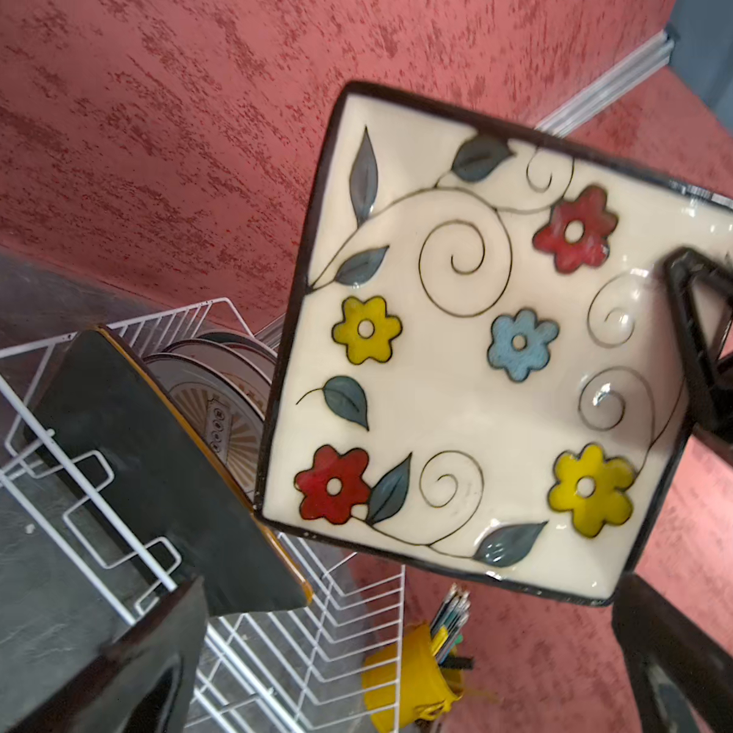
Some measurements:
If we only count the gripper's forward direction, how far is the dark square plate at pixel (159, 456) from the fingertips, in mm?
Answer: 138 millimeters.
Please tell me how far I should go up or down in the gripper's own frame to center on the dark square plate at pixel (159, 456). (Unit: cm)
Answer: Down by 6.9 centimeters.
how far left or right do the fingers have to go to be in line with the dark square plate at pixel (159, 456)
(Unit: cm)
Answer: Left by 14.7 centimeters.
